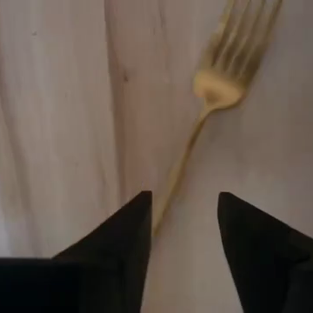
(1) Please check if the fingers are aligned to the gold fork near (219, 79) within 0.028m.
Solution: no
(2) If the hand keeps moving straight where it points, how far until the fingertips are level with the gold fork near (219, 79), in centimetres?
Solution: 5.0
